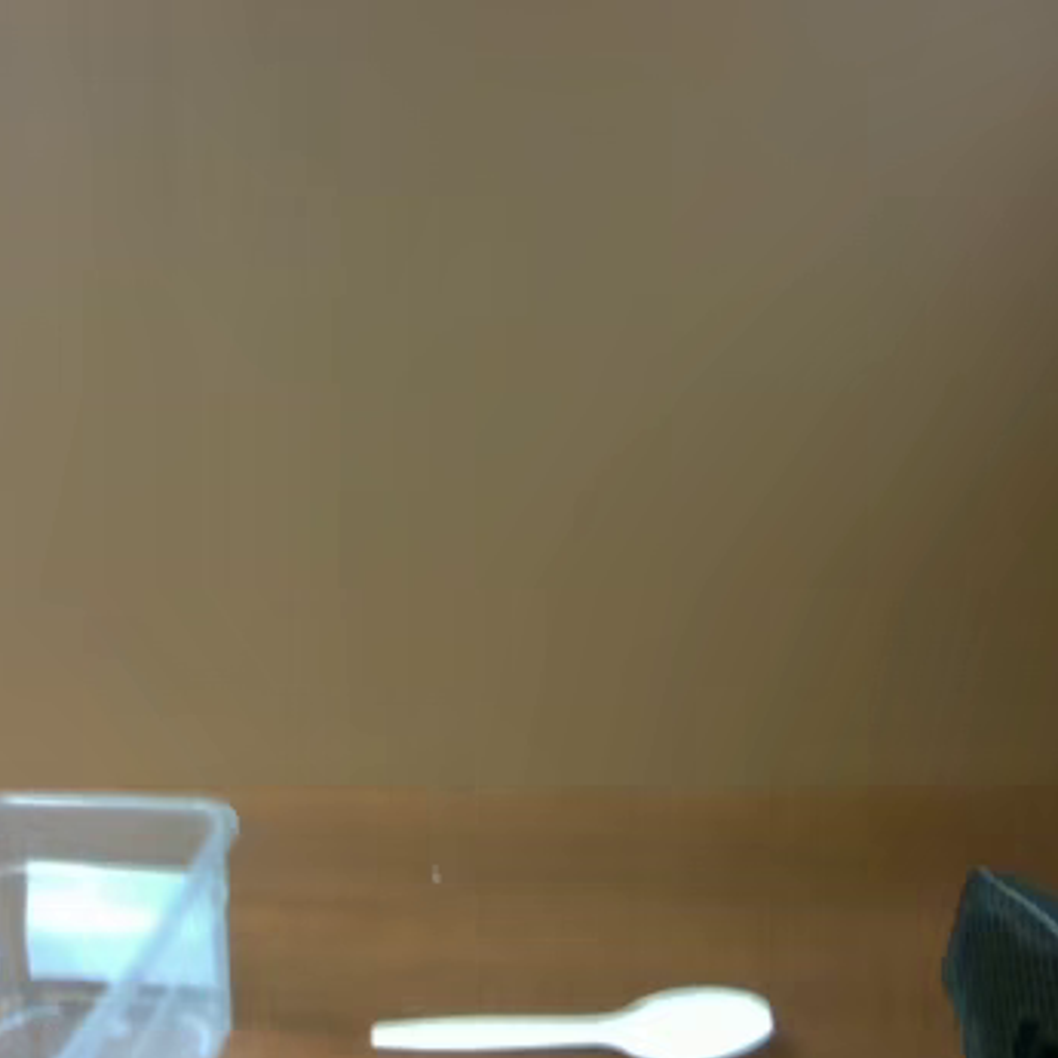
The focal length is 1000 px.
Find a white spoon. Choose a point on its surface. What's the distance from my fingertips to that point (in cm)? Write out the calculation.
Where the fingertips would meet: pixel (464, 914), depth ≈ 9.5 cm
White spoon: pixel (682, 1028), depth ≈ 41.4 cm
Forward = object depth − fingertip depth = 41.4 − 9.5 = 31.9 cm
Right of the fingertips ≈ 9.1 cm
Down from the fingertips ≈ 16.6 cm
Straight-line distance = √(forward² + right² + down²) = √(31.9² + 9.1² + 16.6²) = 37.1 cm
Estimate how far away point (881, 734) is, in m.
0.62
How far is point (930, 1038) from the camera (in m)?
0.41
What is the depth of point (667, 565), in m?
0.60
